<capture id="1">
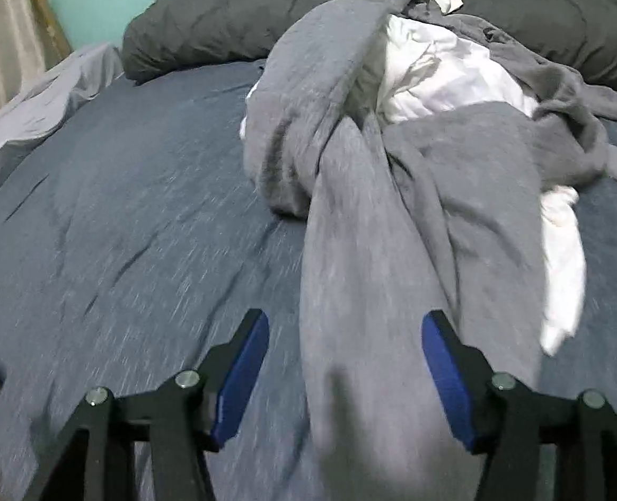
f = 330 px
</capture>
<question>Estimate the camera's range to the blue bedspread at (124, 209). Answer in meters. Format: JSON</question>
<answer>{"answer_m": 0.405}</answer>
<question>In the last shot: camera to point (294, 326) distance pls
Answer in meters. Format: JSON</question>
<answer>{"answer_m": 0.255}</answer>
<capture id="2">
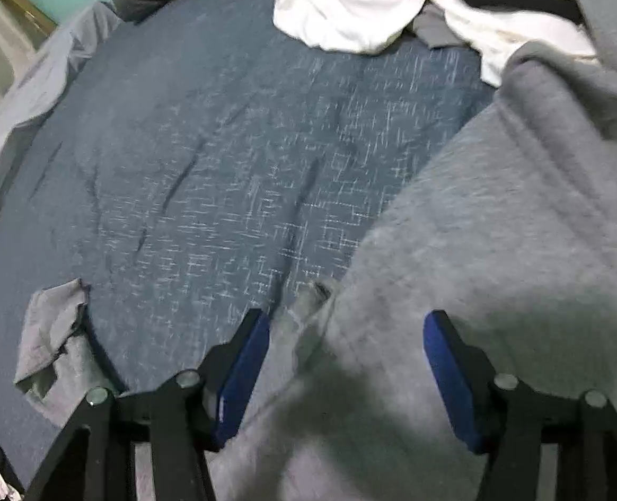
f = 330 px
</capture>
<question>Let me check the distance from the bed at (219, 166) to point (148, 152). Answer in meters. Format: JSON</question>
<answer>{"answer_m": 0.135}</answer>
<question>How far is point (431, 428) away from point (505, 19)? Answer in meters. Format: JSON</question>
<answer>{"answer_m": 0.312}</answer>
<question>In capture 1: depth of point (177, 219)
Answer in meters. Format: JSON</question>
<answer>{"answer_m": 0.366}</answer>
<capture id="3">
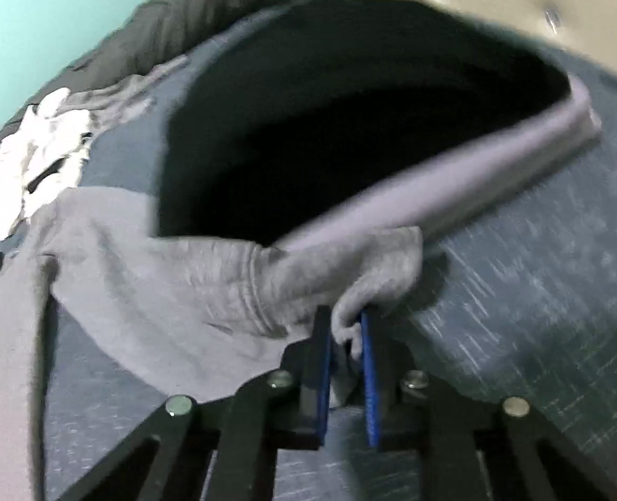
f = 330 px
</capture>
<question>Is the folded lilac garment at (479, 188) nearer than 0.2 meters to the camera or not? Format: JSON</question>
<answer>{"answer": true}</answer>
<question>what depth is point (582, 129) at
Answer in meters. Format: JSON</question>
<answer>{"answer_m": 0.127}</answer>
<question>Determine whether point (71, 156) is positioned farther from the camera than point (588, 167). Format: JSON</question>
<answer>{"answer": true}</answer>
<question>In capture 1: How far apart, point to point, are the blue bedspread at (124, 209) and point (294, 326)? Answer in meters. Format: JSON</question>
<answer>{"answer_m": 0.313}</answer>
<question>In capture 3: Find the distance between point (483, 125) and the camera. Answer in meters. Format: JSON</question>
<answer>{"answer_m": 0.126}</answer>
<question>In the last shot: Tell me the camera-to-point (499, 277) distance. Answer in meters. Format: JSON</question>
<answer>{"answer_m": 0.127}</answer>
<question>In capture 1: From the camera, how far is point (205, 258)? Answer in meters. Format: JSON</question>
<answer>{"answer_m": 0.320}</answer>
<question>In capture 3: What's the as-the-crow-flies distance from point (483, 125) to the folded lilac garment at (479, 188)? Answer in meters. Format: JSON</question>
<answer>{"answer_m": 0.030}</answer>
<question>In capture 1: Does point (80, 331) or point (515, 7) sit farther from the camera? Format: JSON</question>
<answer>{"answer": "point (515, 7)"}</answer>
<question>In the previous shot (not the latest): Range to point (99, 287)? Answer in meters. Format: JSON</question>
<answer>{"answer_m": 0.298}</answer>
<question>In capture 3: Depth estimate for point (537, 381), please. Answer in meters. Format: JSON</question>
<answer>{"answer_m": 0.096}</answer>
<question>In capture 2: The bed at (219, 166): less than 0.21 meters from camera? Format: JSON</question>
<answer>{"answer": false}</answer>
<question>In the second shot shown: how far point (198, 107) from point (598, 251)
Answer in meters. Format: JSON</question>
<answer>{"answer_m": 0.384}</answer>
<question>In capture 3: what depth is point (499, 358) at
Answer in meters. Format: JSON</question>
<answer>{"answer_m": 0.109}</answer>
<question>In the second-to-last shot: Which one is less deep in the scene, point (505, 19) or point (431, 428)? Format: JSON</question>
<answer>{"answer": "point (431, 428)"}</answer>
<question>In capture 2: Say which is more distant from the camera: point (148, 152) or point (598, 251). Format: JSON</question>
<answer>{"answer": "point (148, 152)"}</answer>
